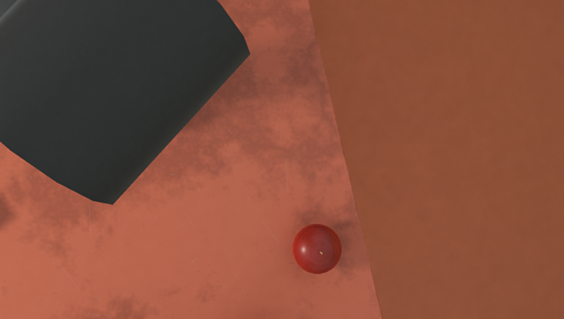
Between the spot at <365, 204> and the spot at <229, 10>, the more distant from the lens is the spot at <365, 204>.
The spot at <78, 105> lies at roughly 219 millimeters from the camera.
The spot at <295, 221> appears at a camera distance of 757 millimeters.
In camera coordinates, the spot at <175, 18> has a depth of 226 millimeters.
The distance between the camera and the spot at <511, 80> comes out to 1716 millimeters.
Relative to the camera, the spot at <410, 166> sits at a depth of 1676 millimeters.
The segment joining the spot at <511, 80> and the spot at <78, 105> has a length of 1772 millimeters.
